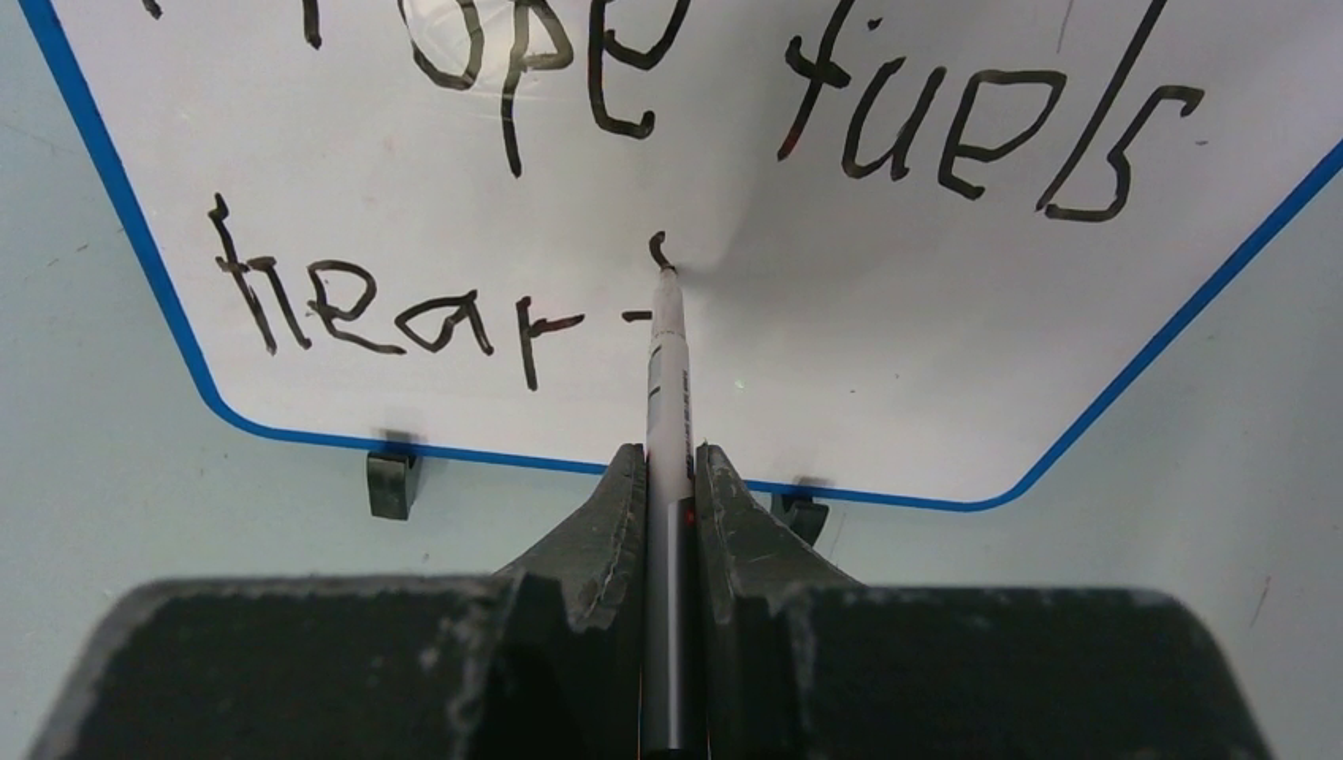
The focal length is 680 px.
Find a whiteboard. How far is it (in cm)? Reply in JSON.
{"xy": [963, 186], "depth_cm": 17.0}
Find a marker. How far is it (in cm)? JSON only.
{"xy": [673, 692], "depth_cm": 8.9}
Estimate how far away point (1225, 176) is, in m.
0.17
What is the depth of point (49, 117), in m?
0.25
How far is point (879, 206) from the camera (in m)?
0.17
